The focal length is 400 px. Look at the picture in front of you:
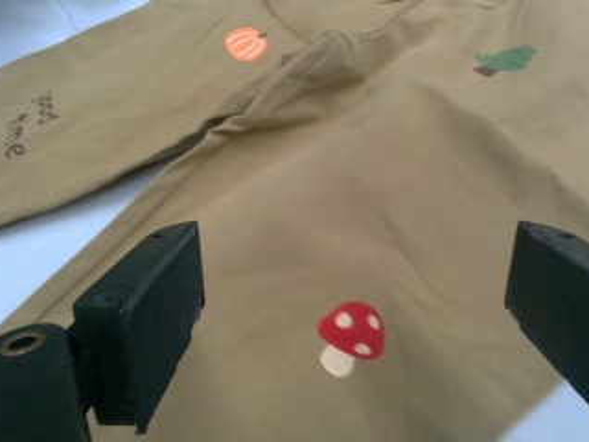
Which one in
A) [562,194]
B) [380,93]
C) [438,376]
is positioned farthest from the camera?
[380,93]

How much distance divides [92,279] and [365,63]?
0.524 ft

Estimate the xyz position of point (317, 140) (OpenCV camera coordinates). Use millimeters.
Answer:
(11, -37, 187)

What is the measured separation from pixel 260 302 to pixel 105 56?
0.208 metres

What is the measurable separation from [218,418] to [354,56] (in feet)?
0.552

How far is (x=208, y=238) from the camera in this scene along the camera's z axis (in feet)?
0.537

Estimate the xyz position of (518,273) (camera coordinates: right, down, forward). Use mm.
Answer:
(51, 12, 88)

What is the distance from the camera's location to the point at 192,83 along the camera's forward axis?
237mm

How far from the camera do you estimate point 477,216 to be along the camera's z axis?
0.161 meters

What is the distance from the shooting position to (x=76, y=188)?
0.666ft

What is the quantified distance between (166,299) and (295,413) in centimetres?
7.8

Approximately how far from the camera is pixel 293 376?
0.463 feet

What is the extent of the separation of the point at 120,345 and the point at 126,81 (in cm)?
22.0

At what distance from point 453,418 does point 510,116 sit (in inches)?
5.09

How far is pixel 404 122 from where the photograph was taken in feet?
0.576

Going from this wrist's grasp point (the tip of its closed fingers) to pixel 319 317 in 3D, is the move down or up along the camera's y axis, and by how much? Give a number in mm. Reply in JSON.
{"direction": "down", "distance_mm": 30}

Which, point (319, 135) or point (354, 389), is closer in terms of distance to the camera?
point (354, 389)

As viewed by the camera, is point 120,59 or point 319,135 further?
point 120,59

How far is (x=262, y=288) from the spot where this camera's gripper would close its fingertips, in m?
0.054

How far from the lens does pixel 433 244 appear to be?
0.158m

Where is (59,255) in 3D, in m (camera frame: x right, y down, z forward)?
(-0.104, 0.015, 0.184)

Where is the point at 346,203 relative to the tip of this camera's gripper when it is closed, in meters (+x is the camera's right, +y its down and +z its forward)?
(0.006, -0.014, 0.053)

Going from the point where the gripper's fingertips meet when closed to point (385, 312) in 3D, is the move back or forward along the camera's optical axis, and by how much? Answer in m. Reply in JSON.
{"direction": "forward", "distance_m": 0.036}

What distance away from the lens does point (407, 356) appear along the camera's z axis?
0.139 metres

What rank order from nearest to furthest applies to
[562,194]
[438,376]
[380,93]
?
[438,376], [562,194], [380,93]

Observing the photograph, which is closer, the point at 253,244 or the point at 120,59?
the point at 253,244

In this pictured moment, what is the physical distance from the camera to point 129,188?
199 mm
